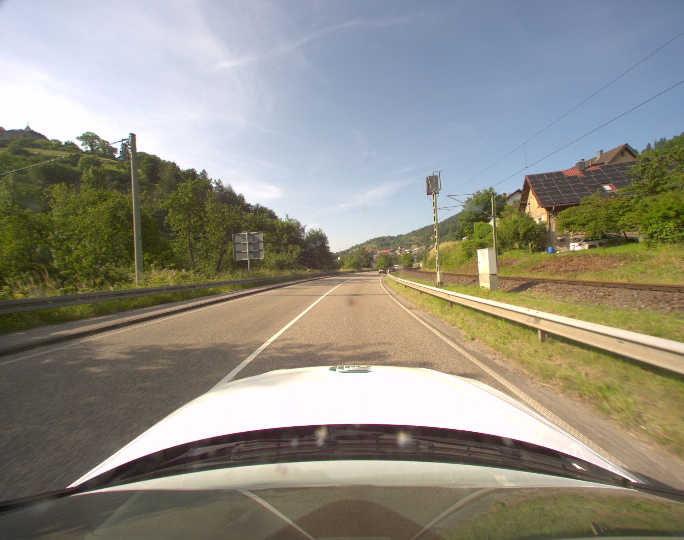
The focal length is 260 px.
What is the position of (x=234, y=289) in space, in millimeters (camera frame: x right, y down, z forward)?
(-7162, 1331, 16325)

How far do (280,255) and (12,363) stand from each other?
113 feet

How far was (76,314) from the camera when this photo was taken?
723 cm

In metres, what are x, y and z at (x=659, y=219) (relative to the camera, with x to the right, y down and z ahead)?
(18.58, -2.87, 15.20)

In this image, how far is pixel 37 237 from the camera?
19.0m

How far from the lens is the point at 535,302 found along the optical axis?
23.0ft

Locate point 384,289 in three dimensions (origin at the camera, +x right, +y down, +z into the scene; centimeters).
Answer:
(273, 151, 1857)

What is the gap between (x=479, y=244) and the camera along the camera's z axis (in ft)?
116

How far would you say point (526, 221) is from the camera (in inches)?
1107

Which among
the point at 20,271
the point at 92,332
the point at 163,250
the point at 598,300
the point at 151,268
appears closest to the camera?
the point at 92,332

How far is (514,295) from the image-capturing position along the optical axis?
866 centimetres

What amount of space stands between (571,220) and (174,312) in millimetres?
29466

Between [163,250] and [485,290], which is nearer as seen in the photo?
[485,290]

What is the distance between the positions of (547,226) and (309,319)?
30.0 metres

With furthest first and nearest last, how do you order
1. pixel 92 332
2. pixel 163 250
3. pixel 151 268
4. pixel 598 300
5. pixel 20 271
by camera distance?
1. pixel 20 271
2. pixel 163 250
3. pixel 151 268
4. pixel 598 300
5. pixel 92 332

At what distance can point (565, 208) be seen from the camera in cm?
2740

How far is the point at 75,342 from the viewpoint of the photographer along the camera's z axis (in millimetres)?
5370

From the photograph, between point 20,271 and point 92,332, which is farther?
point 20,271

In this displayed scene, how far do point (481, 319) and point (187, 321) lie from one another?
803 cm

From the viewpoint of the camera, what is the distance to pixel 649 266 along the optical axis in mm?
12521

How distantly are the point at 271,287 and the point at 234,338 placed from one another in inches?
522

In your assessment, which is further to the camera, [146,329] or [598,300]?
[598,300]

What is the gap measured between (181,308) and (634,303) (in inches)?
523
